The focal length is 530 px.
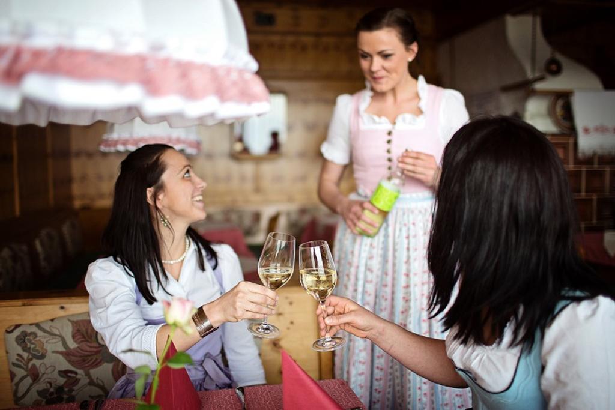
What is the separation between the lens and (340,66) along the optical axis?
21.4 feet

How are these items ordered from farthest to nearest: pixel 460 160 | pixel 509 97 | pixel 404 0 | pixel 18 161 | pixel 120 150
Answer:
pixel 404 0 > pixel 509 97 > pixel 18 161 > pixel 120 150 > pixel 460 160

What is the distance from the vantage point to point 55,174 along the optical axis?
5.37 metres

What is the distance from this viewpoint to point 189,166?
1799 mm

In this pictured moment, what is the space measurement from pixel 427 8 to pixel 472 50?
105 centimetres

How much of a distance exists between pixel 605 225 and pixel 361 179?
3.03 metres

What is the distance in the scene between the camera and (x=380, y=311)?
6.81 ft

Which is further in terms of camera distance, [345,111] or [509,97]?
[509,97]

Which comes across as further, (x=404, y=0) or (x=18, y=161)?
(x=404, y=0)

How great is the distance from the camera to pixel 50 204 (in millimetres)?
5066

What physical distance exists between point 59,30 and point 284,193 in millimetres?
5996

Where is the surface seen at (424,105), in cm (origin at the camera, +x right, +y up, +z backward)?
(46, 39, -208)

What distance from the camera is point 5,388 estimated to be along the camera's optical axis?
1.82m

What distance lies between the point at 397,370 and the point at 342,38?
520 cm

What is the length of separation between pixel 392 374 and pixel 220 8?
1.71 meters

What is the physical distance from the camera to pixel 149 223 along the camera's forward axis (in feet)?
5.66

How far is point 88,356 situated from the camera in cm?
185

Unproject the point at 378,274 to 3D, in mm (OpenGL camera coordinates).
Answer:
(283, -275, -2090)

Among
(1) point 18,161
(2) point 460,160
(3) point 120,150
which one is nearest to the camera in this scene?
(2) point 460,160

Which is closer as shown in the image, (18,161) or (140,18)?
(140,18)

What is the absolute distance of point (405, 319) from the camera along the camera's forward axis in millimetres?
1996

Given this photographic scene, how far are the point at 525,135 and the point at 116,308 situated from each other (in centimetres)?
117

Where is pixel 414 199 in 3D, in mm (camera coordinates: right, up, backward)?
(421, 21, -2076)
